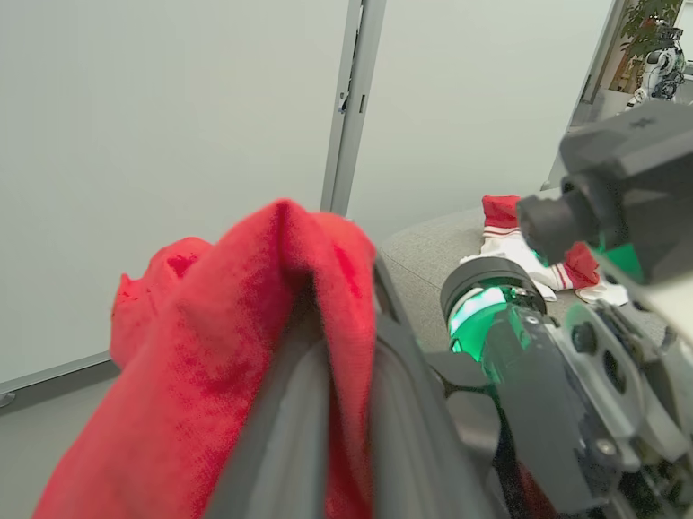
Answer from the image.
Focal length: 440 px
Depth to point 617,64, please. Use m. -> 4.245
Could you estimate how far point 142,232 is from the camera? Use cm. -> 64.5
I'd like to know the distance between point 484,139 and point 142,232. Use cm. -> 88.9
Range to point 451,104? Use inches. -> 39.3
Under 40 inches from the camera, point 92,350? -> Yes
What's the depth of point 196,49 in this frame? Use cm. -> 57.3
